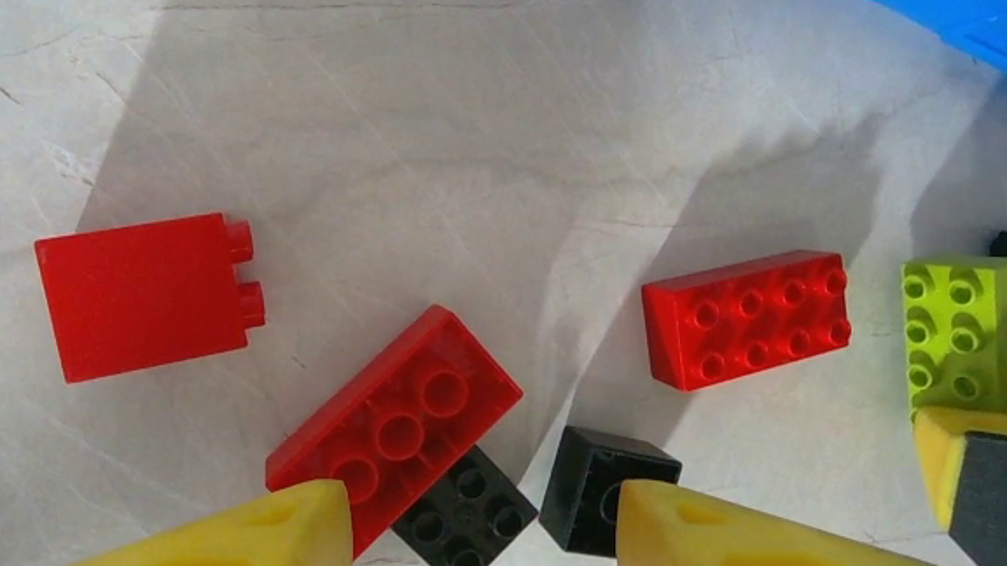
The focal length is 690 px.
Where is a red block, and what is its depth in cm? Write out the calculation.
Location: (427, 397)
Opposite edges: (346, 386), (436, 481)
Span in the image = √((436 − 346)² + (481 − 386)²) = 131 px
Physical span ≈ 3.5 cm
Depth = focal length × physical span / span in the image = 690 × 3.5 / 131 = 18.4 cm
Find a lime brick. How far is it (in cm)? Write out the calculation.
Location: (967, 304)
Opposite edges: (965, 258), (971, 410)
Span in the image = √((971 − 965)² + (410 − 258)²) = 152 px
Physical span ≈ 5.0 cm
Depth = focal length × physical span / span in the image = 690 × 5.0 / 152 = 22.7 cm
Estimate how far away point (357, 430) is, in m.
0.178
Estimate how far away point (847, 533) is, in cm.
25.5
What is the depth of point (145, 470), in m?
0.181
